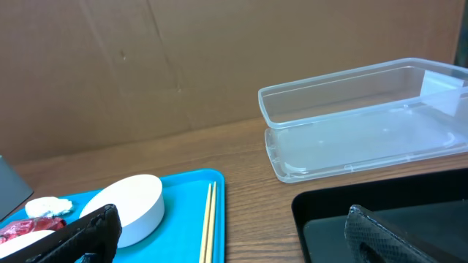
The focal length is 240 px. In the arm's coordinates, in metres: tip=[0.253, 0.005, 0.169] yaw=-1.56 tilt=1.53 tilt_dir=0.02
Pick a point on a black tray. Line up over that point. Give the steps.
Black tray: pixel (434, 192)
Going straight down, the gripper lands: below the image
Gap right in the image ~ 0.211 m
Gap up in the image ~ 0.152 m
Image right, in the arm's axes = (cos(yaw), sin(yaw)) = (cos(-1.56), sin(-1.56)) = (0.011, -1.000)
Image up, in the arm's axes = (-sin(yaw), cos(yaw)) = (1.000, 0.011)
Move = gap right * image right + gap up * image up = 0.211 * (0.011, -1.000) + 0.152 * (1.000, 0.011) = (0.154, -0.209) m
Target = tip + move = (0.253, 0.005) + (0.154, -0.209) = (0.407, -0.204) m
Length of the move = sqrt(0.154**2 + (-0.209)**2) = 0.260 m
Lined up before moving (within 0.02 m)? 0.260 >= 0.02, so no
